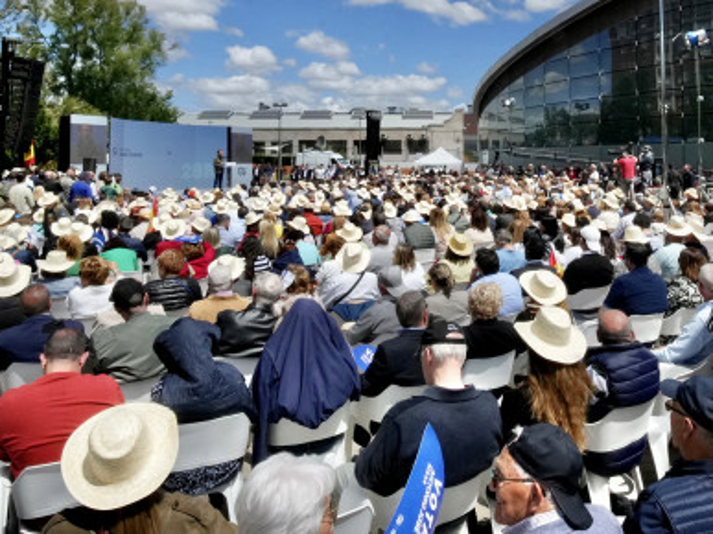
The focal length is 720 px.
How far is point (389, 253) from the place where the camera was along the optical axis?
8.44 meters

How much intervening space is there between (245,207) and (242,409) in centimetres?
1223

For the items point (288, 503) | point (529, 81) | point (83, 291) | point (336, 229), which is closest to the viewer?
point (288, 503)

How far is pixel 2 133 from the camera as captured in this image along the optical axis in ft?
70.0

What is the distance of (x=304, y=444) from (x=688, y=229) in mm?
5555

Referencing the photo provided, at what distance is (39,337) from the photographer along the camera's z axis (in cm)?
506

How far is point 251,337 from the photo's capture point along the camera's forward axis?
489cm

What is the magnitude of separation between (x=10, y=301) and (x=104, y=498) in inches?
163

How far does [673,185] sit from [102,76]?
132ft

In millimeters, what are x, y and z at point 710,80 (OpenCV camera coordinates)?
(15944, -8465, 30877)

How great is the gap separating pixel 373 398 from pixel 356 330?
110cm

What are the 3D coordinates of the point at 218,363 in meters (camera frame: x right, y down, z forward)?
(-0.72, 0.51, 3.93)

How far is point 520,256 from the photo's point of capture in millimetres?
8035

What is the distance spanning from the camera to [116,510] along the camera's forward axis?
7.96 feet

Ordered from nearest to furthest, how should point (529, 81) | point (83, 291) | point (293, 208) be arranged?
point (83, 291), point (293, 208), point (529, 81)

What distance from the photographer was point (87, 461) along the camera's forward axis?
2.42m

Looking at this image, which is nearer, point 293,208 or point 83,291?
point 83,291

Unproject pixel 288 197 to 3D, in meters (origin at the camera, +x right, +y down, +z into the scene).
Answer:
(-1.73, -1.79, 19.04)

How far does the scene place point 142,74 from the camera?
173 ft

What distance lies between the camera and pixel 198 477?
3.73 meters

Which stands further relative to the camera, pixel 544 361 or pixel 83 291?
pixel 83 291

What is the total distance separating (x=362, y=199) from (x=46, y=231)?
744cm
